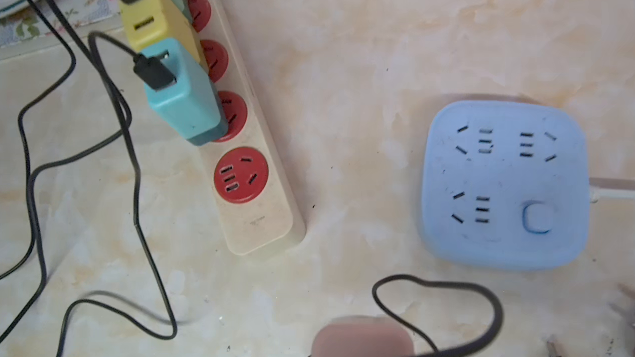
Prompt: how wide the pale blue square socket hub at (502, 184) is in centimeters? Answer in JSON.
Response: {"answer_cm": 10.1}

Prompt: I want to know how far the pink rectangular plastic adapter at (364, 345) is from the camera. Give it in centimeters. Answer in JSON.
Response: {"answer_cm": 8.3}

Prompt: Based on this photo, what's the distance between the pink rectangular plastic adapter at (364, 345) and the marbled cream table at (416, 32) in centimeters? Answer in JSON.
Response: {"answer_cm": 26.1}

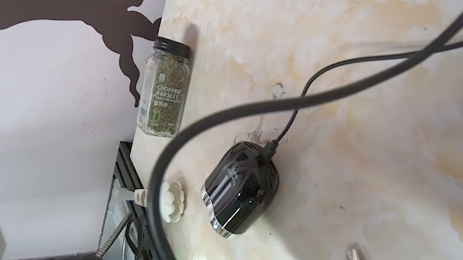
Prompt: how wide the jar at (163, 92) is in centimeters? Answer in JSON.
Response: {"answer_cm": 5.3}

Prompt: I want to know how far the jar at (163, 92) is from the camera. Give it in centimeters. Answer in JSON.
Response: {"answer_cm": 33.6}

